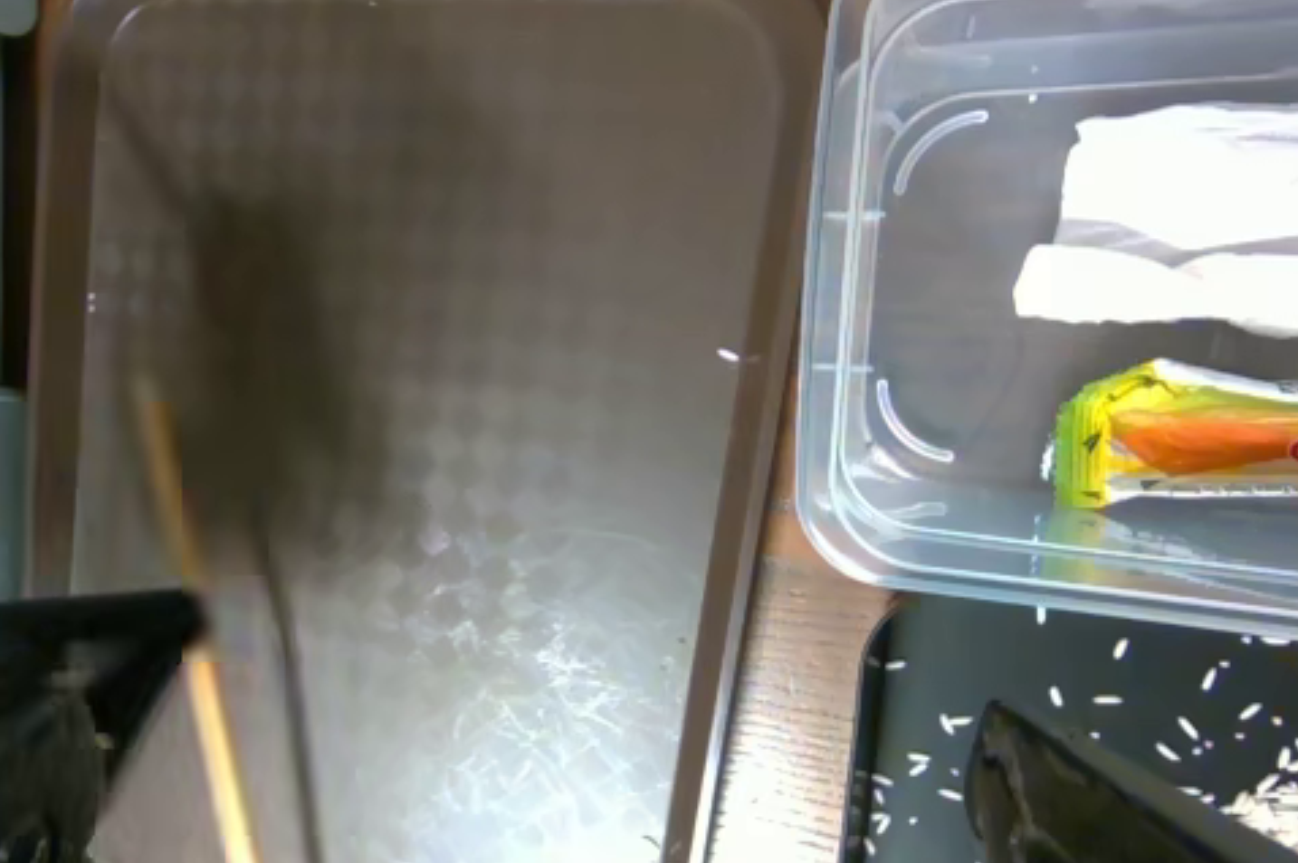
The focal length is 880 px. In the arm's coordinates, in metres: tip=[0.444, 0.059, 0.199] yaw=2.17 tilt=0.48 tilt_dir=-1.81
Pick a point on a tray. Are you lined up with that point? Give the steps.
Tray: pixel (495, 145)
Spot straight below the gripper: (730, 513)
Error right in the picture: about -0.082 m
Error up in the picture: about 0.124 m
Picture right, in the arm's axes = (cos(yaw), sin(yaw)) = (cos(2.17), sin(2.17)) = (-0.564, 0.826)
Picture up, in the arm's axes = (-sin(yaw), cos(yaw)) = (-0.826, -0.564)
Move = error right * picture right + error up * picture up = -0.082 * (-0.564, 0.826) + 0.124 * (-0.826, -0.564) = (-0.056, -0.138) m
Goal = tip + move = (0.444, 0.059) + (-0.056, -0.138) = (0.388, -0.079) m
Length of the move = sqrt((-0.056)^2 + (-0.138)^2) = 0.149 m
Lined up (within 0.02 m)? 0.149 >= 0.02, so no
